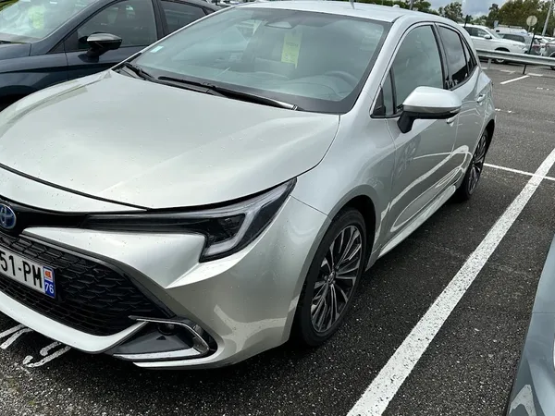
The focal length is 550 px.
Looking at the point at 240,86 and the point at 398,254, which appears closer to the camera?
the point at 240,86

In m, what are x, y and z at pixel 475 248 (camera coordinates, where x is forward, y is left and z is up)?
(3.86, -1.38, -0.28)

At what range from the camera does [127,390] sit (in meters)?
2.16

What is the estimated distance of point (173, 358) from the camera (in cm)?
192

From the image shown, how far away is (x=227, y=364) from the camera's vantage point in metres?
2.00

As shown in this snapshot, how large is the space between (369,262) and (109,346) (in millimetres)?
1413

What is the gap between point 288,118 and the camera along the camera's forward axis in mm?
2429

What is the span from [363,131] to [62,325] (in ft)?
4.94

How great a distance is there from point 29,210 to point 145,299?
503mm

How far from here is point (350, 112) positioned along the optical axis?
2.52 meters

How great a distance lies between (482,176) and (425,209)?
2.39 meters

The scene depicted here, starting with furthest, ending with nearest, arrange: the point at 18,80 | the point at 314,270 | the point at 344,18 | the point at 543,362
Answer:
the point at 18,80
the point at 344,18
the point at 314,270
the point at 543,362

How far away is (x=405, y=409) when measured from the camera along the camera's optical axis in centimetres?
223

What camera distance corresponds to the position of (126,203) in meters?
1.82

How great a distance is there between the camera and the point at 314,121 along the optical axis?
242 centimetres

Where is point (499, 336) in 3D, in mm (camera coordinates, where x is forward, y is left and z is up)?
(2824, -1136, -659)

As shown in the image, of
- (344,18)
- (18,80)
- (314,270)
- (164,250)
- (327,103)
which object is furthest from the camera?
(18,80)

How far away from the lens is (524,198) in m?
4.98

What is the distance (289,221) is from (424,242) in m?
2.11

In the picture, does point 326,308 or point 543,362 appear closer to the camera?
point 543,362

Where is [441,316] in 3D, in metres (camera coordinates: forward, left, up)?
(2.96, -0.88, -0.58)

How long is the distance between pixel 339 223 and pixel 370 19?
4.71 ft

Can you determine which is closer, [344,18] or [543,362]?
[543,362]
